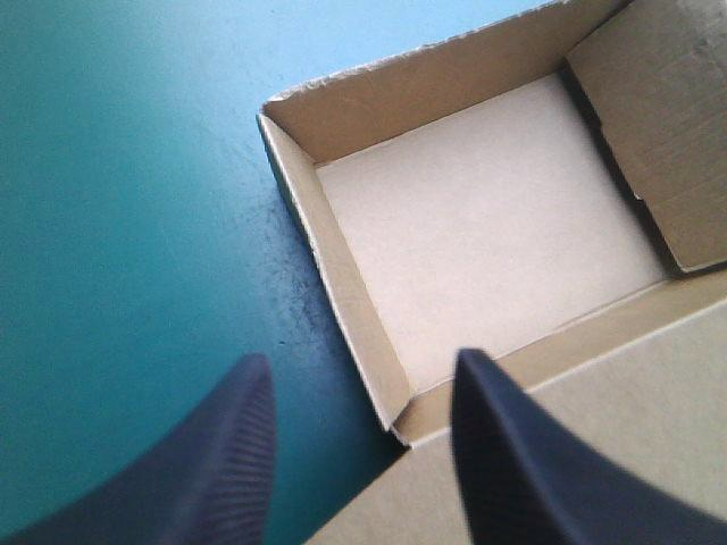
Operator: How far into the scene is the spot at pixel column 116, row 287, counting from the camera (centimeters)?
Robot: 37.7
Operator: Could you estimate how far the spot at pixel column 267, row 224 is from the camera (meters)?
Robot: 0.393
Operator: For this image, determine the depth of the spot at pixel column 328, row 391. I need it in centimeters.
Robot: 36.9
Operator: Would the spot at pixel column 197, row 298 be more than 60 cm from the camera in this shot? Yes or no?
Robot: No
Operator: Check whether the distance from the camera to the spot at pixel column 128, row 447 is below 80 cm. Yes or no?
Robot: Yes
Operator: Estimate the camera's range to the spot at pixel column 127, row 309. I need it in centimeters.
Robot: 37.4
